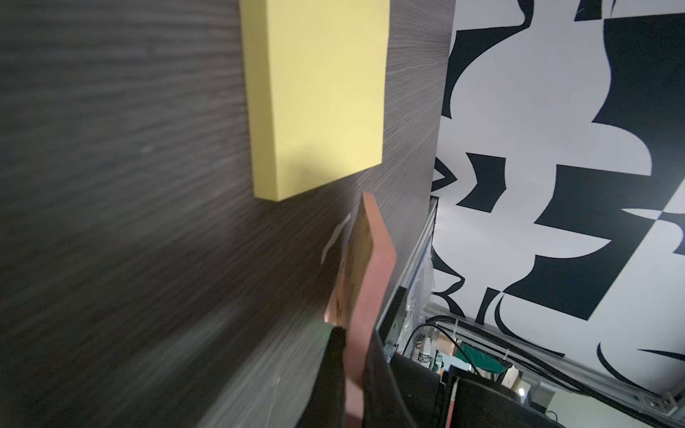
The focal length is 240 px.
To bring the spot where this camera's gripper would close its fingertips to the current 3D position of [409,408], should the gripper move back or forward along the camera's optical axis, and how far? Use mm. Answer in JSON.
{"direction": "forward", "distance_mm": 121}

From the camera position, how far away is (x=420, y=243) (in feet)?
1.297

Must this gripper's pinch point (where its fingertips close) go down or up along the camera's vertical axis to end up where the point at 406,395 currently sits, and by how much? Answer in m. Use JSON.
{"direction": "down", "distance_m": 0.112}

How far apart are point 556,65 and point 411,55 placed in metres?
0.276

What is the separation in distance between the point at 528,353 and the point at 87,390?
0.657 m

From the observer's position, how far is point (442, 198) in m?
0.472

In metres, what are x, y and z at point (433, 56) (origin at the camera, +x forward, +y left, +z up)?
(0.240, -0.085, 0.140)

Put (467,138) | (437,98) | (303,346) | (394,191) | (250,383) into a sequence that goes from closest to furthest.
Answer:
(250,383)
(303,346)
(394,191)
(437,98)
(467,138)

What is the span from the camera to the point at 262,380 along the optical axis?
9.8 centimetres

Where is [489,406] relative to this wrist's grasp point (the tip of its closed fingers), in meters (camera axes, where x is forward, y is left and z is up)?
(0.092, -0.109, -0.096)

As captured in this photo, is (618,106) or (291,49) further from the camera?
(618,106)

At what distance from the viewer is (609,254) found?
377mm

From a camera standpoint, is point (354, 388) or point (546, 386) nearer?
point (354, 388)

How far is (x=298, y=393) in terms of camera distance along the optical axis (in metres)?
0.129

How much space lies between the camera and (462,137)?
41.1 cm

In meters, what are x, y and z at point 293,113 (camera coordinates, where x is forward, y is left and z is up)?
(0.071, 0.016, 0.026)

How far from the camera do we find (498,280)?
1.588 ft

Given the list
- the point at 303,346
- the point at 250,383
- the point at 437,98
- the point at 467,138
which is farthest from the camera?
the point at 467,138

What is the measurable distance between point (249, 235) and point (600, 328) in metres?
0.629

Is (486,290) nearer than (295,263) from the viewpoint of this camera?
No

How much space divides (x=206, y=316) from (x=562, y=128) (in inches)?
18.16

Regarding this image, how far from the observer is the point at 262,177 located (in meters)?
0.072

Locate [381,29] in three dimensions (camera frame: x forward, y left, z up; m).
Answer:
(0.107, -0.014, 0.074)

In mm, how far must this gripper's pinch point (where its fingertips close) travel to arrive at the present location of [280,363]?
36

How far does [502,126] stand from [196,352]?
0.447 m

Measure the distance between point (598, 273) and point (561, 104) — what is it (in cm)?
27.1

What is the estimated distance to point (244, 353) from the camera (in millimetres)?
85
